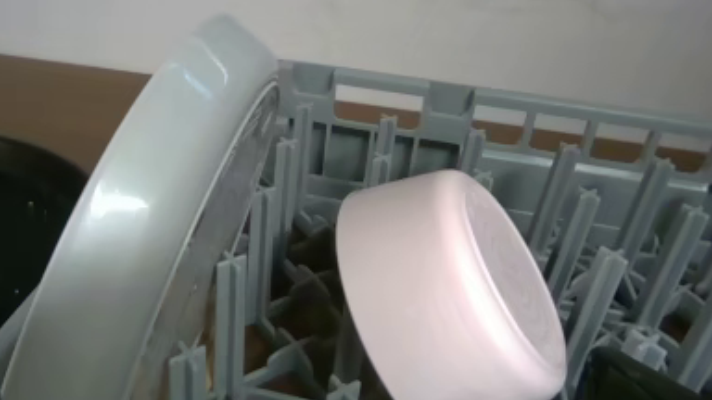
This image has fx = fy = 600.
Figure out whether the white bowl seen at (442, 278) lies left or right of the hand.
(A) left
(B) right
B
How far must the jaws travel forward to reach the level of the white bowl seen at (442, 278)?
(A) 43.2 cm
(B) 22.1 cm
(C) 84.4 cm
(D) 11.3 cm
D
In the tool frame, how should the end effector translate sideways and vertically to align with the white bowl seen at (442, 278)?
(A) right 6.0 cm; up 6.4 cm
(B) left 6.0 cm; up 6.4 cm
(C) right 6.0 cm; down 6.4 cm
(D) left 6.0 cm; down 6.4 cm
C
